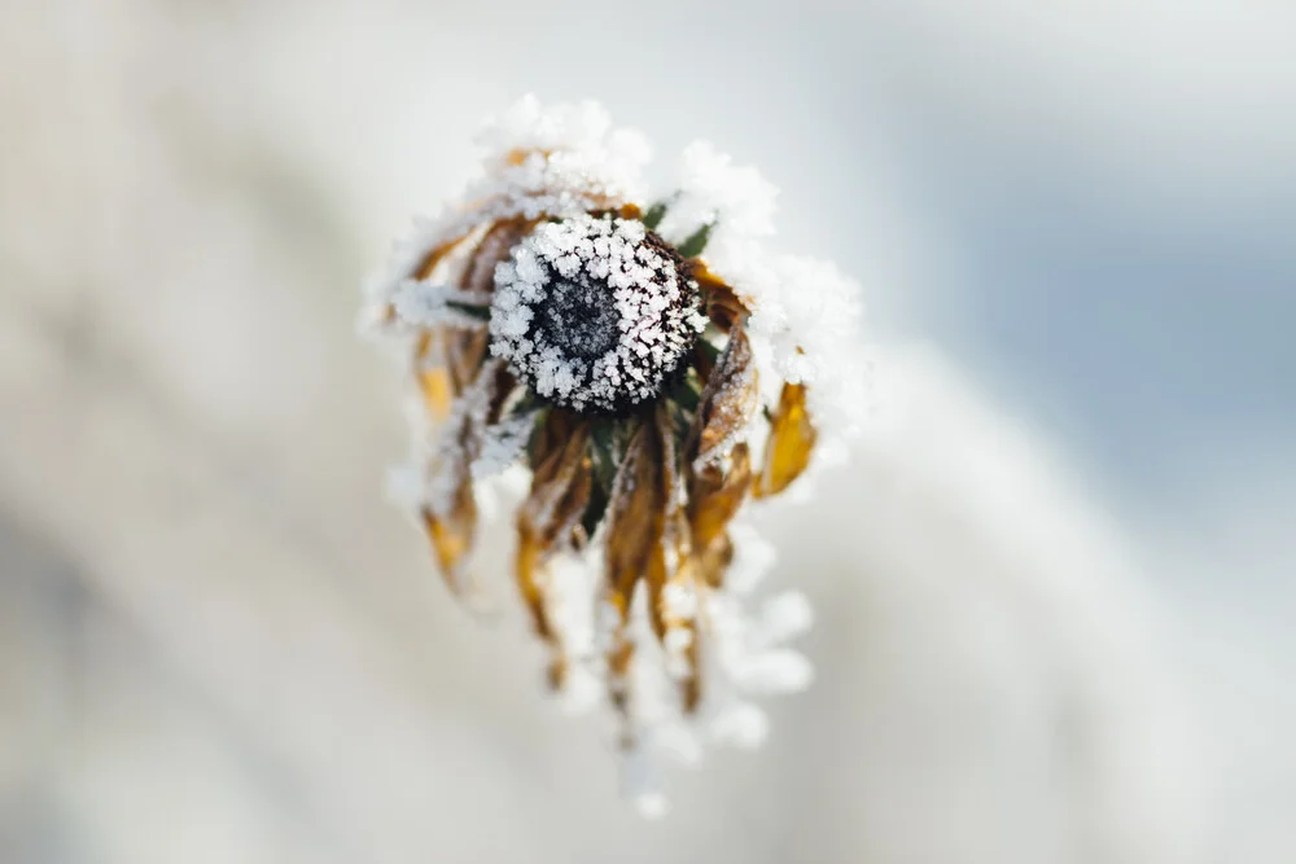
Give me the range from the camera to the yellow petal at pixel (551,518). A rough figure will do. 123 millimetres
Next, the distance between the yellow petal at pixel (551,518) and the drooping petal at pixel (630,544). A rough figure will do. 7 millimetres
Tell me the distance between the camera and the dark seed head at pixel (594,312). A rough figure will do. 109 millimetres
